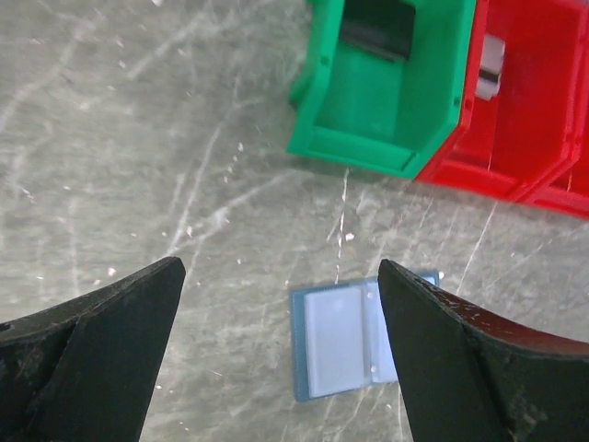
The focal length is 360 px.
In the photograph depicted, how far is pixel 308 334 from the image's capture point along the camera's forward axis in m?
0.322

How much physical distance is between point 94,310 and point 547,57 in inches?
16.80

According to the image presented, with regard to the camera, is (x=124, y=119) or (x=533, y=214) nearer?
(x=124, y=119)

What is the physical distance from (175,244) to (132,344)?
196mm

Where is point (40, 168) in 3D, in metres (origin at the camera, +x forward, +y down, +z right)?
(0.266, -0.041, -0.189)

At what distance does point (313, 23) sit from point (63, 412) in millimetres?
330

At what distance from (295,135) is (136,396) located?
0.215 m

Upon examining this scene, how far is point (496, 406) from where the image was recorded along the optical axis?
0.071 metres

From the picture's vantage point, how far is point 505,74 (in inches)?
15.08

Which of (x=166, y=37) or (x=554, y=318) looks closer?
(x=166, y=37)

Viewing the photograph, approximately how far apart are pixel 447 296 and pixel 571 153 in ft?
0.987

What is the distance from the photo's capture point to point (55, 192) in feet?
0.883

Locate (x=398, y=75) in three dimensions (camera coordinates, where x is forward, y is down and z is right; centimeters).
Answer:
(35.0, -14.5, 10.2)

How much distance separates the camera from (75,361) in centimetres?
7.9

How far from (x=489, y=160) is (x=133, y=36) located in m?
0.360

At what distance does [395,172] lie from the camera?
0.318 metres

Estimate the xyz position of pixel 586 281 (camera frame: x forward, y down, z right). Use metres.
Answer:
(0.434, 0.071, 0.357)

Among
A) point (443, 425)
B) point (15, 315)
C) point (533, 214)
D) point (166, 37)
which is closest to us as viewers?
point (443, 425)

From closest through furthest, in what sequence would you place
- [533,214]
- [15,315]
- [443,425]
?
[443,425] → [15,315] → [533,214]

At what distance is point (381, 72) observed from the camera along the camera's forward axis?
0.345 metres

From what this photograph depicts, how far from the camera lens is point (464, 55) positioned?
28.1 centimetres

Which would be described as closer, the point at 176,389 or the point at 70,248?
the point at 70,248

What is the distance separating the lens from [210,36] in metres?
0.299
